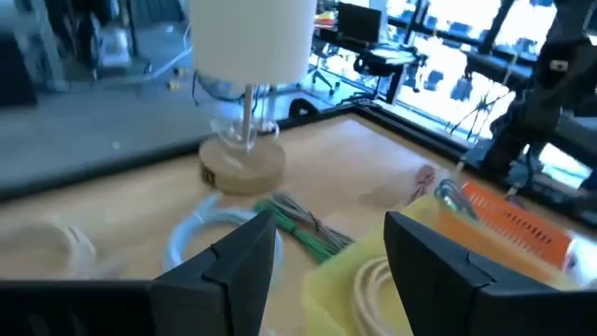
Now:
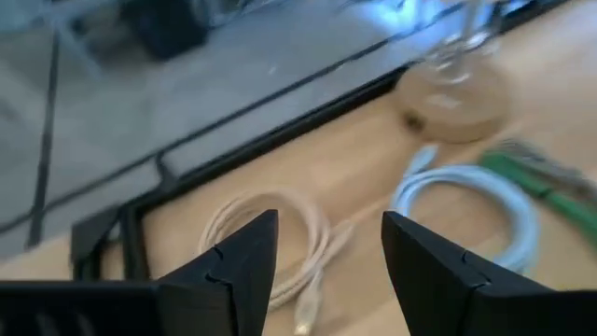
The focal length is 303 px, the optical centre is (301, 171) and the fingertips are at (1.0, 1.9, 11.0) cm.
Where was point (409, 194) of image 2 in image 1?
[189, 230]
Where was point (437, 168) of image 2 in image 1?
[217, 211]
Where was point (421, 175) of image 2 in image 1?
[204, 215]
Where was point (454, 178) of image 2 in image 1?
[229, 218]
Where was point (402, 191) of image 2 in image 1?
[181, 226]
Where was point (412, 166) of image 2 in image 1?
[197, 207]
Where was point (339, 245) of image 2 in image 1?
[103, 270]
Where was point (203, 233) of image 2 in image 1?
out of view
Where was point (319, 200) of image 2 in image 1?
[98, 234]
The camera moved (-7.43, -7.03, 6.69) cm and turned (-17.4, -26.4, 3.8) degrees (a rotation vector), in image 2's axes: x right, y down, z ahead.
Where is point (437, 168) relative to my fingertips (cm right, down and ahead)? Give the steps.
Same point in image 1: (217, 211)
Lens distortion: small
Without the rotation = (217, 211) rotated by (17.4, 26.4, -3.8) degrees = (360, 117)
Shift in x = 360 - 437 = -77 px
Pixels from centre = 360 - 301 = 59 px
Depth = (focal length * move right - pixels from centre * move ahead) / shift = (303 * (-7.43) - 59 * 6.69) / (-77) = (-2251.29 - 394.71) / (-77) = -2646 / (-77) = 34.4 cm
Right of the camera = (x - centre x) * depth / focal length = (437 - 301) * 34.4 / 303 = 15.4 cm
Down from the camera = (y - centre y) * depth / focal length = (168 - 171) * 34.4 / 303 = -0.3 cm
From the fingertips = (right, down, depth) - fingertips = (15.4, -0.3, 34.4) - (1.0, 1.9, 11.0) = (14.4, -2.2, 23.4) cm
Between the fingers? no
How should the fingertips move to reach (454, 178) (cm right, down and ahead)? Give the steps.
Same point in image 1: (229, 218)
Lens distortion: small
Without the rotation = (229, 218) rotated by (17.4, 26.4, -3.8) degrees = (372, 124)
Shift in x = 372 - 454 = -82 px
Pixels from centre = 372 - 301 = 71 px
Depth = (focal length * move right - pixels from centre * move ahead) / shift = (303 * (-7.43) - 71 * 6.69) / (-82) = (-2251.29 - 474.99) / (-82) = -2726.28 / (-82) = 33.2 cm
Right of the camera = (x - centre x) * depth / focal length = (454 - 301) * 33.2 / 303 = 16.8 cm
Down from the camera = (y - centre y) * depth / focal length = (178 - 171) * 33.2 / 303 = 0.8 cm
From the fingertips = (right, down, depth) - fingertips = (16.8, 0.8, 33.2) - (1.0, 1.9, 11.0) = (15.8, -1.1, 22.2) cm
Between the fingers? no
